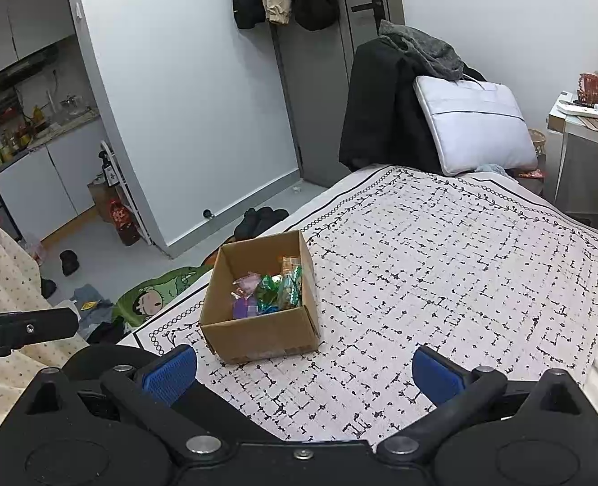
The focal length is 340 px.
- Which one's further back, the box @ (266, 335) or the point at (202, 272)? Answer in a sentence.
- The point at (202, 272) is further away.
- Which of the two, the point at (341, 383) or the point at (184, 230), is further from the camera? Answer in a sentence.
- The farther one is the point at (184, 230).
- Need depth of the point at (111, 64) from the camera. Tell me briefly.
- Around 1.10 m.
- distance from camera to the point at (225, 112)? Answer in a sentence.
- It's roughly 1.56 m from the lens.
- How far is the box @ (266, 335) away from the point at (225, 112)? Tell me briefly.
- Close to 1.39 m.
- More than 1 m between the camera and the point at (219, 64)? Write 1 for yes and 0 for no.
- 1
- The point at (323, 33) is how far from the camera? Answer in a sentence.
- That's 1.35 m.
